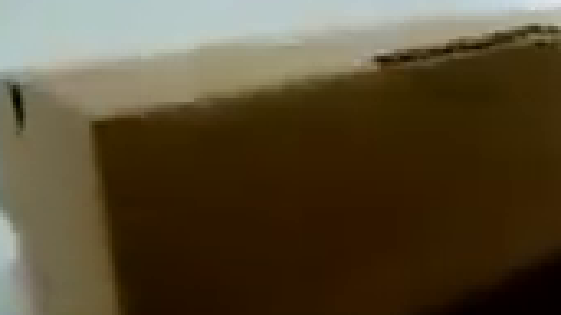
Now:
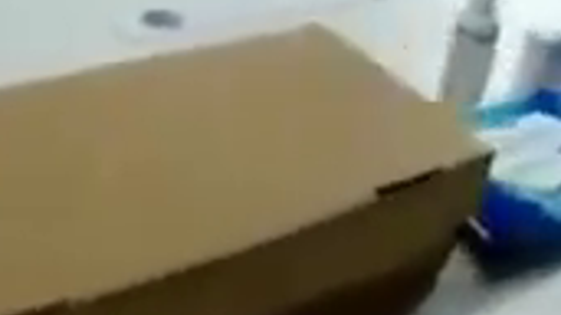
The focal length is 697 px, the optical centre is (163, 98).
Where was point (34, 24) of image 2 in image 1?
out of view
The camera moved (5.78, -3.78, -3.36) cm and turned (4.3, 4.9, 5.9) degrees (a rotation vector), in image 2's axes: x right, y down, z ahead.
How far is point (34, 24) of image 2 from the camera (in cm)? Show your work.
Match in image 1: out of view, so can't triangulate
Depth ≈ 62.9 cm
